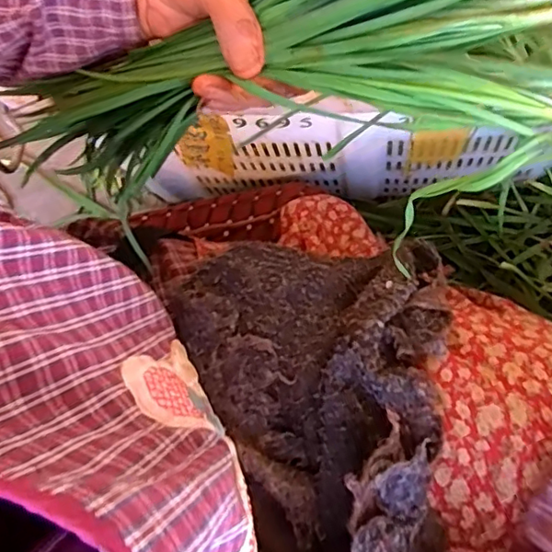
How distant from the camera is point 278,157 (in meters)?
0.580

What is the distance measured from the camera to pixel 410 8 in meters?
0.230

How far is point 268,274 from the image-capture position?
38.6cm

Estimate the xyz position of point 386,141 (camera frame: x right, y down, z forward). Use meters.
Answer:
(0.111, -0.134, 0.518)

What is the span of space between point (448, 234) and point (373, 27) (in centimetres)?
43.8

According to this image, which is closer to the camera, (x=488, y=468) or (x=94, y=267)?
(x=94, y=267)

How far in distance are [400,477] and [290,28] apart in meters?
0.230

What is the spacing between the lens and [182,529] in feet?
0.534

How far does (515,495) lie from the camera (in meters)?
0.301

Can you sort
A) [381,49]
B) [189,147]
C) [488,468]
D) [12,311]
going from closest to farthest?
[12,311] < [381,49] < [488,468] < [189,147]

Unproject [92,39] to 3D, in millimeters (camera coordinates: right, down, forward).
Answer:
(-109, -144, 330)

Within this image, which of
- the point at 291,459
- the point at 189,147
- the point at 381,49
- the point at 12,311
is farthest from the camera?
the point at 189,147

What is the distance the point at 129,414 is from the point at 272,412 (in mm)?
132

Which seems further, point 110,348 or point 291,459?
point 291,459

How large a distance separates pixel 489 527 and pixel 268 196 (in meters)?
0.363

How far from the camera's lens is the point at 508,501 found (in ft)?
0.993

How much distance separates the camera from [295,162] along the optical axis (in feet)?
1.925

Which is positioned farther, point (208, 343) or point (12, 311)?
point (208, 343)

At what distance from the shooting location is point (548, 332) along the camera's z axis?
14.64 inches

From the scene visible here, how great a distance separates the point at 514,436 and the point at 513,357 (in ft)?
0.182

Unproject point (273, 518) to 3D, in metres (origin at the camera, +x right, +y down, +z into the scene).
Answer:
(0.002, 0.143, 0.362)

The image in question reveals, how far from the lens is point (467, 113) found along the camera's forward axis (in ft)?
0.789
